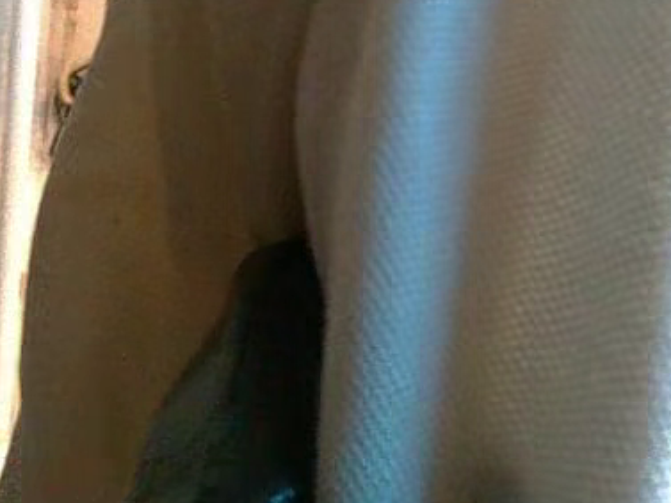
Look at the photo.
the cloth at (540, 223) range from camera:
6cm.
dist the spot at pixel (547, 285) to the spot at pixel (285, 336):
2cm.
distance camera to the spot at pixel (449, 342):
6cm.
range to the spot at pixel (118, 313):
10cm.
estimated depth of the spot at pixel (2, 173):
31cm.
